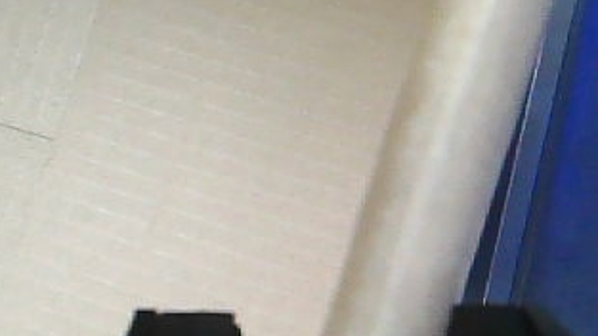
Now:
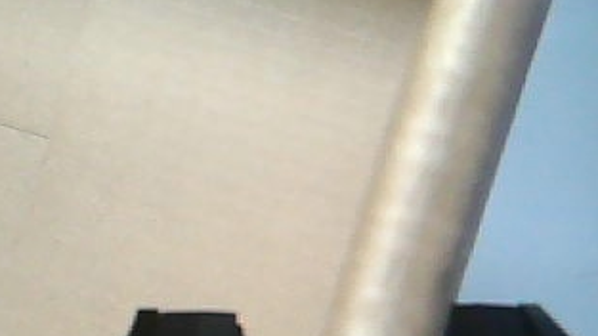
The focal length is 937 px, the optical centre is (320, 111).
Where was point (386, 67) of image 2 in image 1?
[388, 69]
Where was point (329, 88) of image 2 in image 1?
[331, 89]
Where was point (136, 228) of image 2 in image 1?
[139, 227]
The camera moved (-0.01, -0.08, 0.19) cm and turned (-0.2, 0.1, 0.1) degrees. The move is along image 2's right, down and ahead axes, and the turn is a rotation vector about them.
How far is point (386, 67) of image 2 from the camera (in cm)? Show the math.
Same point in image 1: (388, 69)
Lens distortion: small
Without the rotation = (388, 69) rotated by (0.2, -0.1, -0.1) degrees = (386, 66)
Disparity in y = 66 − 67 = -1 px, too small to triangulate
Depth by eye ≈ 32.8 cm
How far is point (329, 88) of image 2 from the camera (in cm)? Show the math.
Same point in image 1: (331, 89)
Lens distortion: small
Without the rotation = (331, 89) rotated by (0.2, -0.1, -0.1) degrees = (329, 86)
Disparity in y = 86 − 88 = -2 px, too small to triangulate
Depth by eye ≈ 32.7 cm
